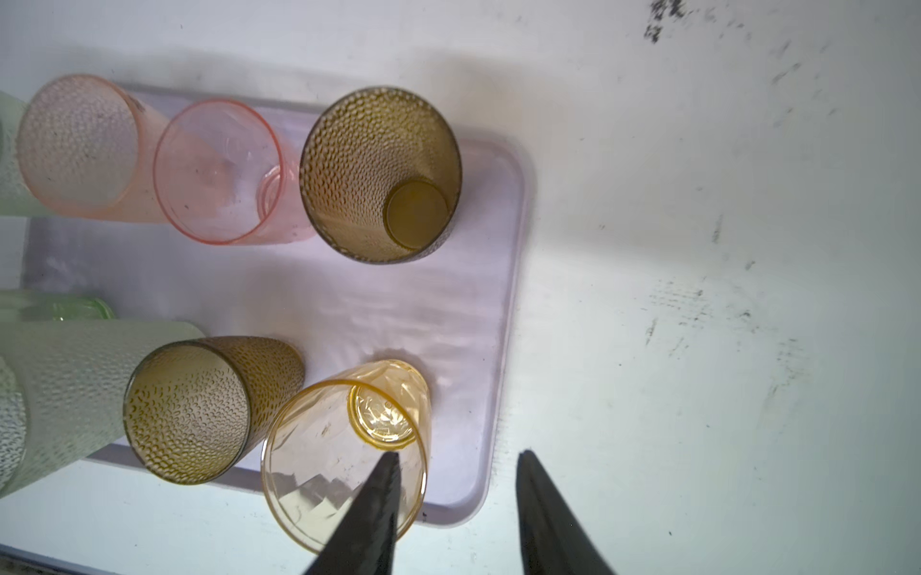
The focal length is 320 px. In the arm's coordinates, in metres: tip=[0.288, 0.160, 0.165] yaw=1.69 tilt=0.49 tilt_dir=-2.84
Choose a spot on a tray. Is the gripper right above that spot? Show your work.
Tray: at (427, 312)
Spot straight below the gripper: (475, 357)
Error right in the image: about -0.036 m
Error up in the image: about 0.031 m
Image right, in the arm's axes = (cos(yaw), sin(yaw)) = (cos(1.69), sin(1.69)) = (-0.119, 0.993)
Image up, in the arm's axes = (-sin(yaw), cos(yaw)) = (-0.993, -0.119)
Move = error right * image right + error up * image up = -0.036 * (-0.119, 0.993) + 0.031 * (-0.993, -0.119) = (-0.026, -0.039) m
Goal = tip + move = (0.288, 0.160) + (-0.026, -0.039) = (0.262, 0.121) m
Length of the move = sqrt((-0.026)^2 + (-0.039)^2) = 0.047 m
Lined up (within 0.02 m)? 0.047 >= 0.02, so no
